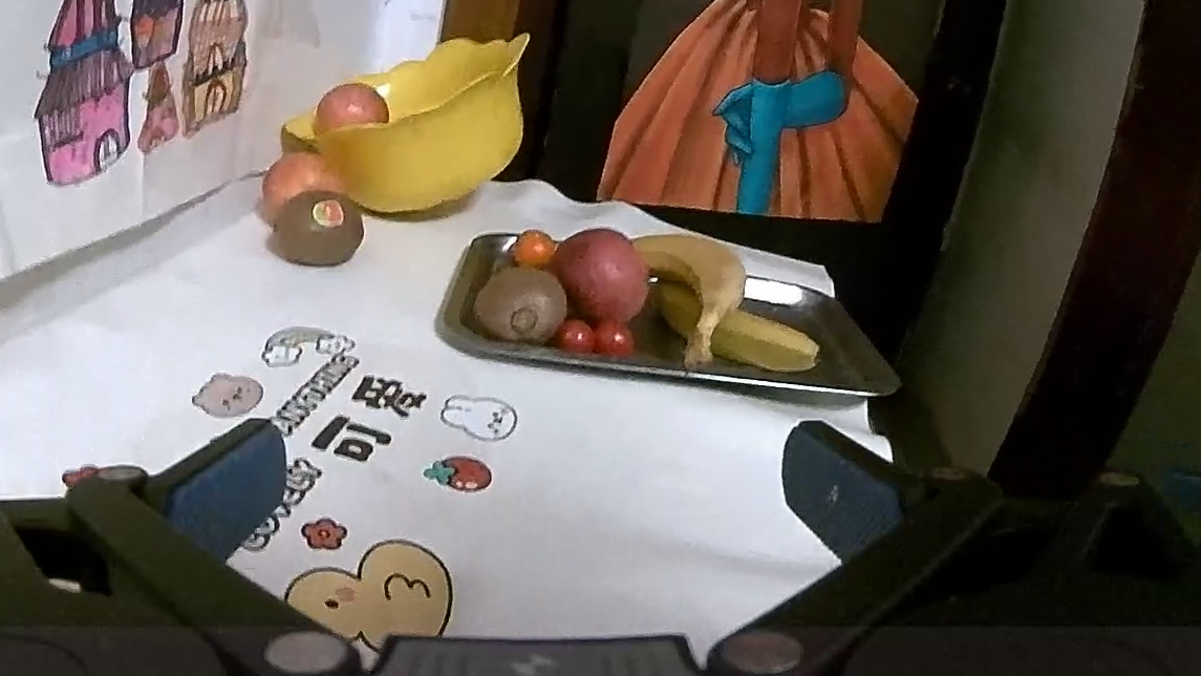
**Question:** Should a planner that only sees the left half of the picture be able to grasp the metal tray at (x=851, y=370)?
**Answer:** No.

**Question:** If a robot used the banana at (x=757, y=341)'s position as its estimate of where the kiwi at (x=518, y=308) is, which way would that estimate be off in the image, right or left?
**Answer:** Right.

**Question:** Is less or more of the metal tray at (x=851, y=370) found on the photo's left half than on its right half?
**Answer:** Less.

